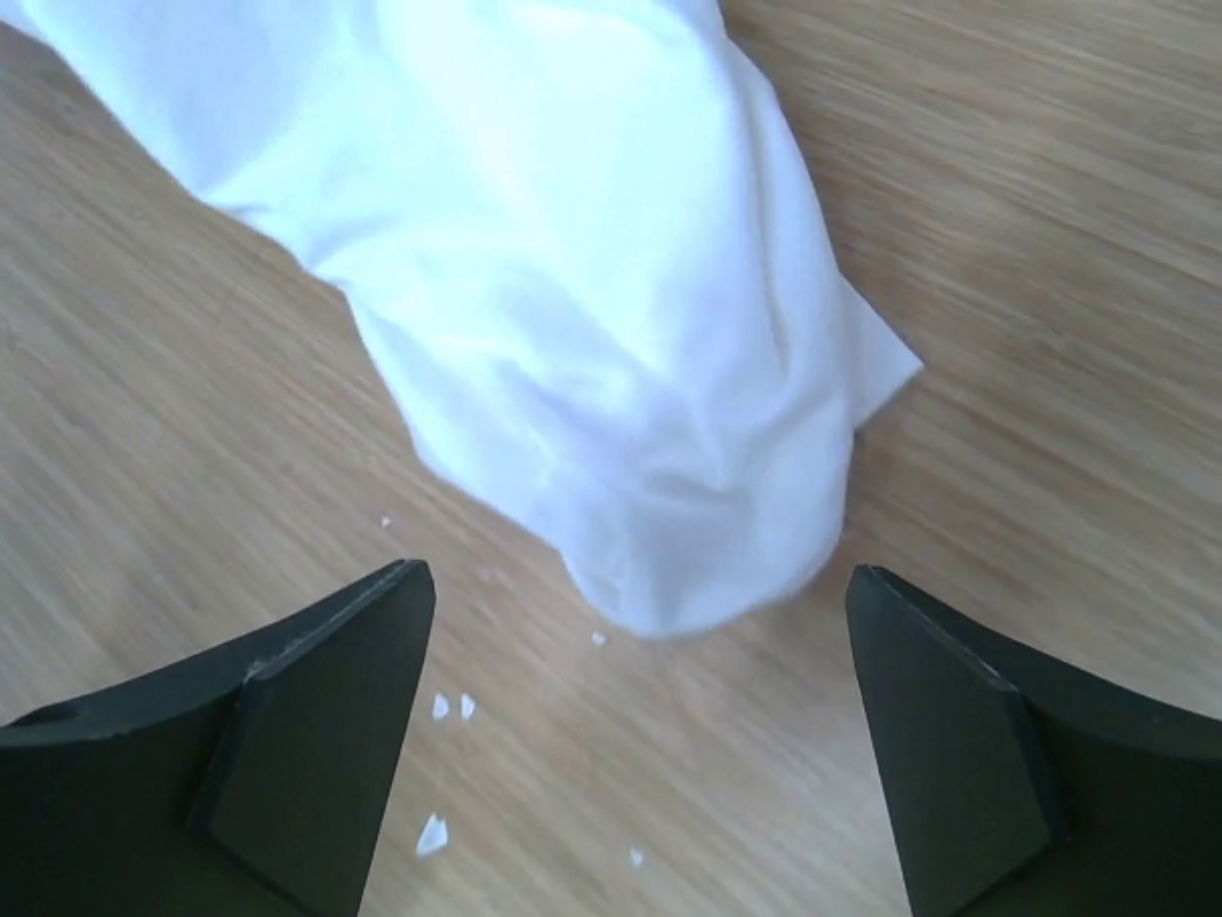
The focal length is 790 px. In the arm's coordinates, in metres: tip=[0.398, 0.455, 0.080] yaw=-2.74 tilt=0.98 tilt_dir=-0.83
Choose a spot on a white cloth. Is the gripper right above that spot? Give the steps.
White cloth: pixel (552, 196)
Going straight down, the gripper lands at: (700, 567)
Error right in the picture ≈ -0.033 m
Error up in the picture ≈ 0.086 m
Picture right, in the arm's axes = (cos(yaw), sin(yaw)) = (cos(-2.74), sin(-2.74)) = (-0.920, -0.391)
Picture up, in the arm's axes = (-sin(yaw), cos(yaw)) = (0.391, -0.920)
Move = error right × picture right + error up × picture up = -0.033 × (-0.920, -0.391) + 0.086 × (0.391, -0.920) = (0.064, -0.066) m
New position = tip + move = (0.398, 0.455) + (0.064, -0.066) = (0.462, 0.389) m
Distance to move = √(0.064² + (-0.066)²) = 0.092 m
Lined up (within 0.02 m)? 0.092 ≥ 0.02, so no
